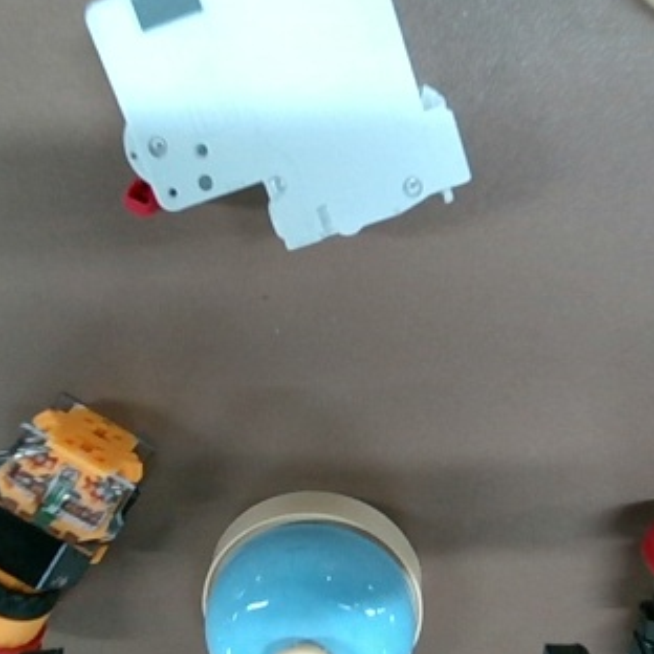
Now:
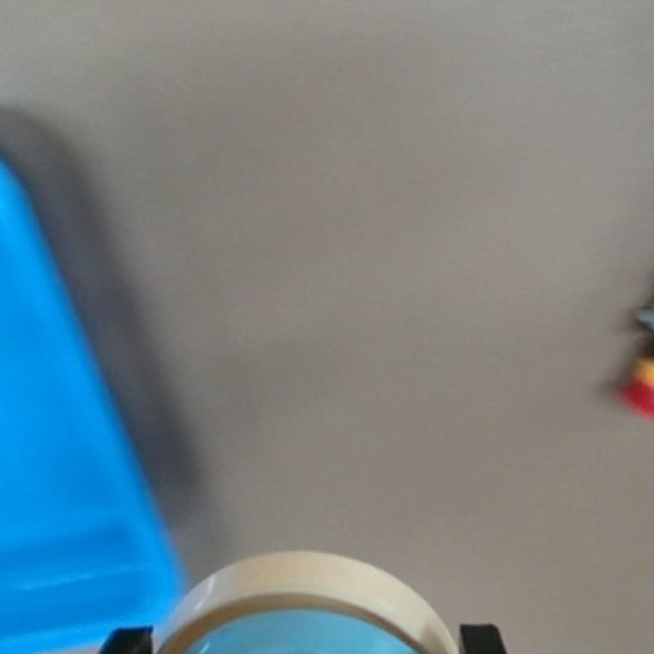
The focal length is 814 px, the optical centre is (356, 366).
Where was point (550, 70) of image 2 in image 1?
out of view
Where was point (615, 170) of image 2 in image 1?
out of view
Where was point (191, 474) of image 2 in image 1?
out of view
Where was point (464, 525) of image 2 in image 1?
out of view
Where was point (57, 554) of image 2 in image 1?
out of view
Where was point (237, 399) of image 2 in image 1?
out of view
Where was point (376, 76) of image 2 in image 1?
out of view
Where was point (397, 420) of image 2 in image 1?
out of view
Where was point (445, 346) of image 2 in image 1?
out of view
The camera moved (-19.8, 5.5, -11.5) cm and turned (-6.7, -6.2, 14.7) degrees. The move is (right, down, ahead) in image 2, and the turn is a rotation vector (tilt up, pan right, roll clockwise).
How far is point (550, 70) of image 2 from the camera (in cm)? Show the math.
Match in image 1: out of view, so can't triangulate
Depth by eye ≈ 32.1 cm
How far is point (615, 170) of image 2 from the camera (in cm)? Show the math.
Match in image 1: out of view, so can't triangulate
Depth by eye ≈ 33.7 cm
